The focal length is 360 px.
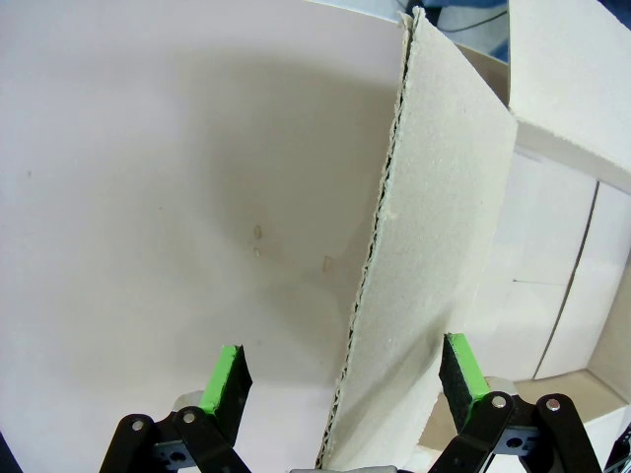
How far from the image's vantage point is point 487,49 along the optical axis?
24.1 cm

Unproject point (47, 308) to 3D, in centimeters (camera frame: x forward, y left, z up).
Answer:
(24.1, 22.8, -5.7)

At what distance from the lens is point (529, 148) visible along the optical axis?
247mm

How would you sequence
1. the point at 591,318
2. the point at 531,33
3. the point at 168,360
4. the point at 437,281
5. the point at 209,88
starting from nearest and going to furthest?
the point at 437,281 < the point at 531,33 < the point at 209,88 < the point at 168,360 < the point at 591,318

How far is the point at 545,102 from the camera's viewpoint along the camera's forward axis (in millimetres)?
162

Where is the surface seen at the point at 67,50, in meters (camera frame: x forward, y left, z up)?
(0.190, 0.181, 0.140)

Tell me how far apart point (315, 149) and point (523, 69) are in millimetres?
146

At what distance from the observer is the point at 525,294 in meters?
0.312

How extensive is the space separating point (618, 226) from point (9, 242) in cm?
62.5

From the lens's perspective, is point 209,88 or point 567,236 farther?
point 567,236

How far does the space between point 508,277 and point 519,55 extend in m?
0.209

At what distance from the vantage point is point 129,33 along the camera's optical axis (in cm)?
19.7

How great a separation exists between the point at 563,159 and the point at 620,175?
0.182 feet

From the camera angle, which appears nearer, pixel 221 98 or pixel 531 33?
pixel 531 33

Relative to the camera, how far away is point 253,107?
0.228 meters

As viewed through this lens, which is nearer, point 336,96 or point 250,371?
point 336,96

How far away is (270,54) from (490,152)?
162 millimetres

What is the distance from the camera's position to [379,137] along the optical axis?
0.248m

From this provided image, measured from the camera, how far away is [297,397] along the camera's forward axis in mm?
303

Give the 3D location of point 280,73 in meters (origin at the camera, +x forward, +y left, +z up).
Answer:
(0.224, 0.024, 0.115)

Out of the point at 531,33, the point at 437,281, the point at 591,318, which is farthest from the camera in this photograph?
the point at 591,318

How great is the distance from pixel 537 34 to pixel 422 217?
0.158 m

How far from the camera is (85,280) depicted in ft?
0.790
